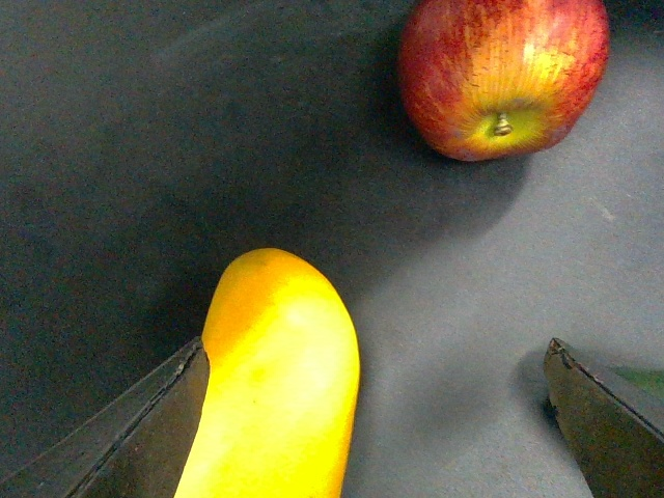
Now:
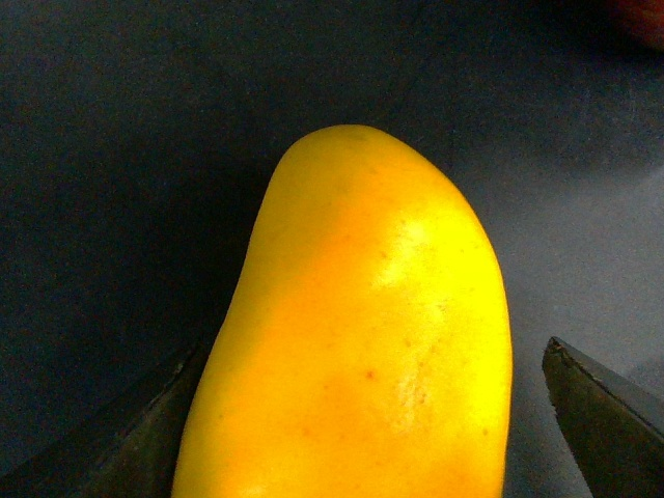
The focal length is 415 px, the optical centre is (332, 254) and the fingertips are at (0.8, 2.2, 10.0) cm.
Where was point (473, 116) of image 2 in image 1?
[354, 214]
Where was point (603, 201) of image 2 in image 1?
[447, 263]
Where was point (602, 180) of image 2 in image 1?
[445, 248]
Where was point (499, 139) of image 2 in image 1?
[374, 228]
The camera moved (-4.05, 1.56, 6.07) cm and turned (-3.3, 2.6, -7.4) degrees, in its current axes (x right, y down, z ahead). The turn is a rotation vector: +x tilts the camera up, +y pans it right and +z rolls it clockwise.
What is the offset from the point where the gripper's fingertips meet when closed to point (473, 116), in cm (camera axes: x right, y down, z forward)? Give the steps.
In image 1: (354, 214)
Lens distortion: small
Corrected for the turn = (354, 214) rotated by (3.3, -2.6, 7.4) degrees = (342, 192)
Shift in x = 342 - 473 = -131 px
Pixels from centre = 342 - 332 = 10 px
Depth = (focal length × move right - pixels from centre × move ahead) / shift = (415 × (-4.05) - 10 × 6.07) / (-131) = (-1680.75 - 60.7) / (-131) = -1741.45 / (-131) = 13.3 cm
Right of the camera = (x - centre x) × depth / focal length = (473 - 332) × 13.3 / 415 = 4.5 cm
Down from the camera = (y - centre y) × depth / focal length = (116 - 254) × 13.3 / 415 = -4.4 cm
From the fingertips = (right, down, depth) - fingertips = (4.5, -4.4, 13.3) - (0.8, 2.2, 10.0) = (3.7, -6.6, 3.3) cm
Would the fingertips close on that exact spot? no
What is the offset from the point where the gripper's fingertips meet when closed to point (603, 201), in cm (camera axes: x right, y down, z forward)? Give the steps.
In image 1: (447, 263)
Lens distortion: small
Corrected for the turn = (447, 263) rotated by (3.3, -2.6, 7.4) degrees = (426, 253)
Shift in x = 426 - 603 = -177 px
Pixels from centre = 426 - 332 = 94 px
Depth = (focal length × move right - pixels from centre × move ahead) / shift = (415 × (-4.05) - 94 × 6.07) / (-177) = (-1680.75 - 570.58) / (-177) = -2251.33 / (-177) = 12.7 cm
Right of the camera = (x - centre x) × depth / focal length = (603 - 332) × 12.7 / 415 = 8.3 cm
Down from the camera = (y - centre y) × depth / focal length = (201 - 254) × 12.7 / 415 = -1.6 cm
From the fingertips = (right, down, depth) - fingertips = (8.3, -1.6, 12.7) - (0.8, 2.2, 10.0) = (7.5, -3.8, 2.7) cm
Would the fingertips close on that exact spot? no
